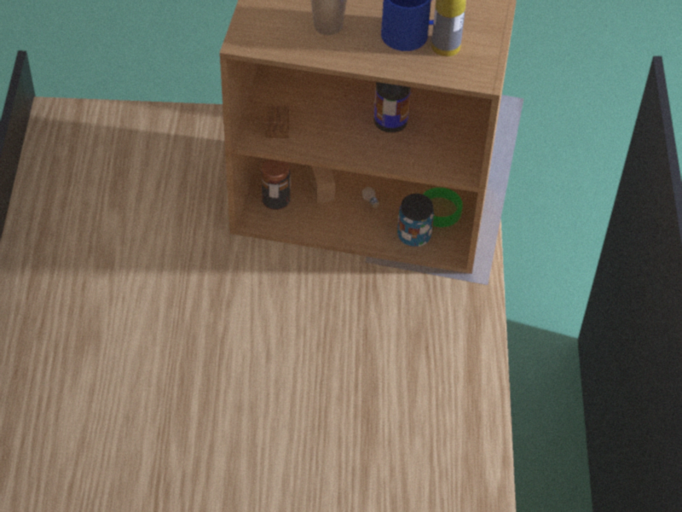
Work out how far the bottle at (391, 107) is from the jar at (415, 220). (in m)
roughly 0.27m
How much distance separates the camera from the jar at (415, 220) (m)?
roughly 2.98m
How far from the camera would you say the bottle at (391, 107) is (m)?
roughly 2.84m
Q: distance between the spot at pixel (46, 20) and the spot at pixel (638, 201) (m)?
roughly 2.37m
